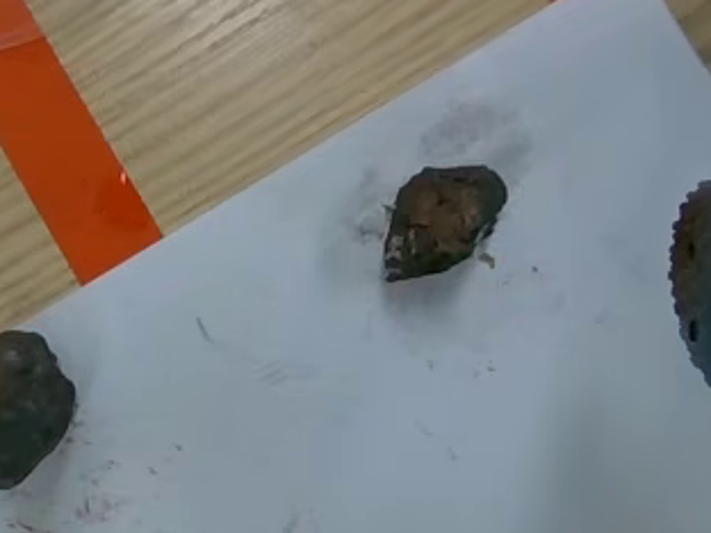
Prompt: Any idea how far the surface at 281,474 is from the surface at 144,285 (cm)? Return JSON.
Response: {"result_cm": 4.7}

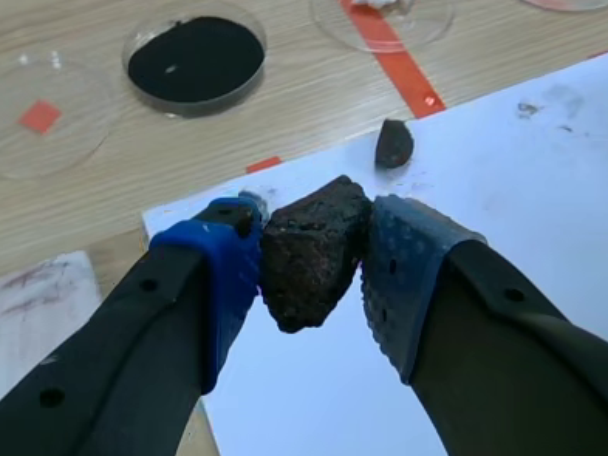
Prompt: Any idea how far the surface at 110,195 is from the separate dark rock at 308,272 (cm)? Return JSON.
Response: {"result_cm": 21.4}

